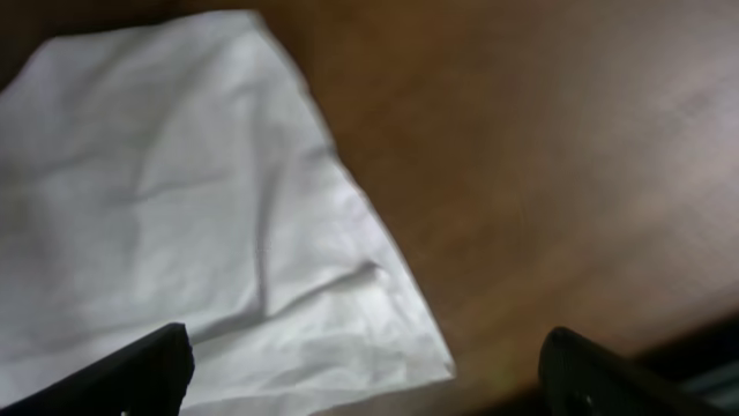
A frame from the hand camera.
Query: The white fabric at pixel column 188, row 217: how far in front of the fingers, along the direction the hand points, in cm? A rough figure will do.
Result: 15 centimeters
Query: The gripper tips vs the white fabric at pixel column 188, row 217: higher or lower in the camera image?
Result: lower
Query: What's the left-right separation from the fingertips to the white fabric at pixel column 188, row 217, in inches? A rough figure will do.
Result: 5 inches left
